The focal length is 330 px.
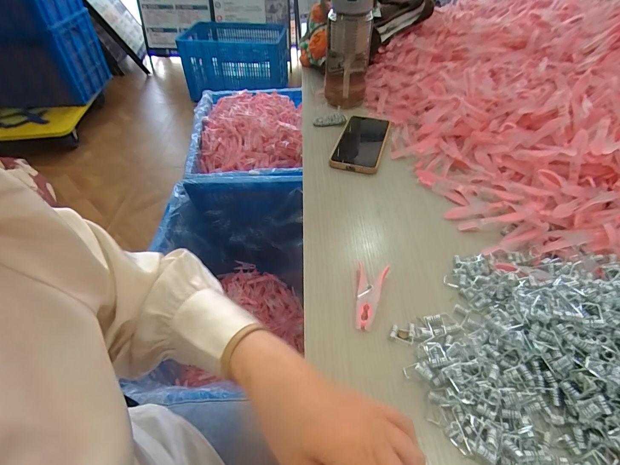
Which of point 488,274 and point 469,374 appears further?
point 488,274

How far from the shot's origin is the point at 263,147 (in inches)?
44.43

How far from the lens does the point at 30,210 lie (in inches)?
8.22

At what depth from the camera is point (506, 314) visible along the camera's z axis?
1.034 ft

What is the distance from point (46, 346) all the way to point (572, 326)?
1.272ft

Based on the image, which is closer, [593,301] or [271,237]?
[593,301]

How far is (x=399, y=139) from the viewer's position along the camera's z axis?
1.871 feet

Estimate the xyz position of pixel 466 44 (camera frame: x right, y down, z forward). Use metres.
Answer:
(0.313, -0.374, 0.667)

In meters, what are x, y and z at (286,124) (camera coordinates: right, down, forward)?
(-0.088, -0.402, 1.243)

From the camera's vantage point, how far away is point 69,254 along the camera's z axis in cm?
23.2

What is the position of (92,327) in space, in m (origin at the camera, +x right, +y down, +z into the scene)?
(-0.150, 0.066, 0.230)

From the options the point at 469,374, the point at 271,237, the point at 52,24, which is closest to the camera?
the point at 469,374

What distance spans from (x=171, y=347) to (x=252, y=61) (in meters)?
2.298

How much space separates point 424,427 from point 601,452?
0.419 feet

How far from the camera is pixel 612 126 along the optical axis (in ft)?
1.463

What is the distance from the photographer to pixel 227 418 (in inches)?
17.33

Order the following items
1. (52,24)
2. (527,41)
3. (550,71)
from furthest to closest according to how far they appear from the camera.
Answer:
(52,24)
(527,41)
(550,71)

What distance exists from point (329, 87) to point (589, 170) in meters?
0.449

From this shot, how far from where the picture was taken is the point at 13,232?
0.204 m

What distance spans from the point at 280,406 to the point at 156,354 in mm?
161

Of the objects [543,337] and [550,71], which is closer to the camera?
[543,337]

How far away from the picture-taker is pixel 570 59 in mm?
562

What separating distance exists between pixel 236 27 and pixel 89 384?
246.1 cm
